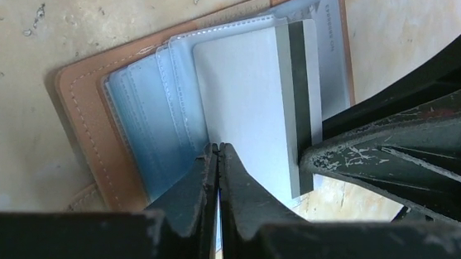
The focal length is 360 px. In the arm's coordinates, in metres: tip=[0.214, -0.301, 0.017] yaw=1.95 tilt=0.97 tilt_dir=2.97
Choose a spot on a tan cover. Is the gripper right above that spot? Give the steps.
Tan cover: pixel (80, 76)
Where the gripper would land: (204, 148)
Error right in the image ~ -0.053 m
Error up in the image ~ 0.031 m
Image right, in the arm's axes = (cos(yaw), sin(yaw)) = (cos(1.95), sin(1.95)) = (-0.370, 0.929)
Image up, in the arm's axes = (-sin(yaw), cos(yaw)) = (-0.929, -0.370)
Move = error right * image right + error up * image up = -0.053 * (-0.370, 0.929) + 0.031 * (-0.929, -0.370) = (-0.009, -0.061) m
New position = tip + move = (0.214, -0.301) + (-0.009, -0.061) = (0.205, -0.362) m
Length of the move = sqrt((-0.009)**2 + (-0.061)**2) = 0.062 m
Lined up (within 0.02 m)? 0.062 >= 0.02, so no
